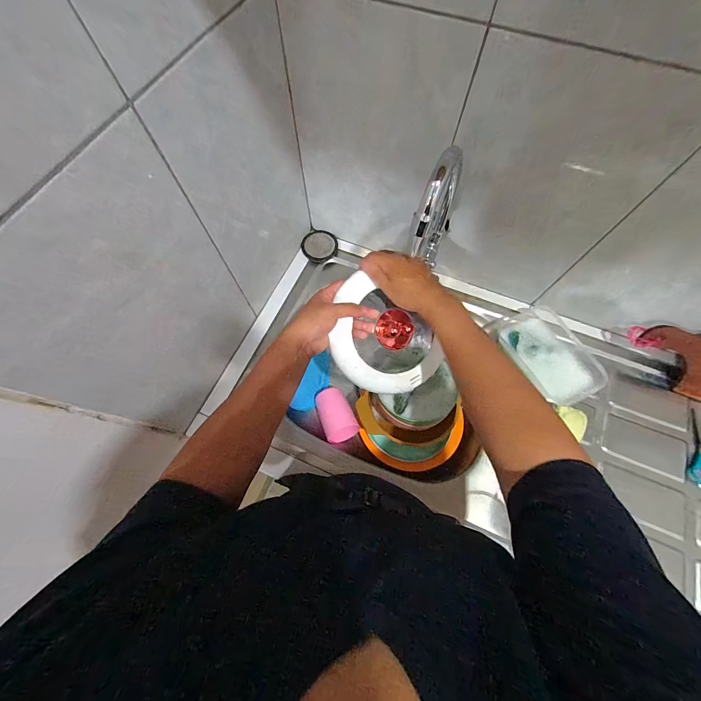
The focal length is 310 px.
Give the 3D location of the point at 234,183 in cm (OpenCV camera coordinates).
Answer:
(-15.5, -22.2, 41.4)

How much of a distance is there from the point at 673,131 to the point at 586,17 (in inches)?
5.72

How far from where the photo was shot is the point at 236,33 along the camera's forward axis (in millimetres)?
331

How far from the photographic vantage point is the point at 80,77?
0.23m

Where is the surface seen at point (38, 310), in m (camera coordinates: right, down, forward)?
(-0.262, -0.034, 0.262)

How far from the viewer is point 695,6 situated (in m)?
0.27

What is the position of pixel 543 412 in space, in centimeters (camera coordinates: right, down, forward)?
(18.9, 6.1, 30.7)

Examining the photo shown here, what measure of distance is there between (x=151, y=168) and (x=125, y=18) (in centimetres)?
10.2

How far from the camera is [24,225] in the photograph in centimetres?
22.9

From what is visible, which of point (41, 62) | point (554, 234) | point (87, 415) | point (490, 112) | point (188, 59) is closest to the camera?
point (41, 62)

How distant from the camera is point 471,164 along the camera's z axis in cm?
43.7

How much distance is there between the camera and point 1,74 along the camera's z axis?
0.640ft

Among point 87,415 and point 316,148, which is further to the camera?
point 316,148

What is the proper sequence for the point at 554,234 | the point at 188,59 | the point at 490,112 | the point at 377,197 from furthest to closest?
1. the point at 377,197
2. the point at 554,234
3. the point at 490,112
4. the point at 188,59

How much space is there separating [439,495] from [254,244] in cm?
52.4

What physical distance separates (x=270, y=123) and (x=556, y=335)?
594mm

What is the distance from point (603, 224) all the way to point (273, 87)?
48.7cm

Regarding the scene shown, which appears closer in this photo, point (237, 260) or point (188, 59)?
point (188, 59)

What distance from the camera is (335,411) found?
0.61 m

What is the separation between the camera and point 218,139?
0.36 metres

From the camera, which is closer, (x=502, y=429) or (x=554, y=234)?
(x=502, y=429)

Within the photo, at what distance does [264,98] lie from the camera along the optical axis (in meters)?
0.41

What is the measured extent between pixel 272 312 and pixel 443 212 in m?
0.36
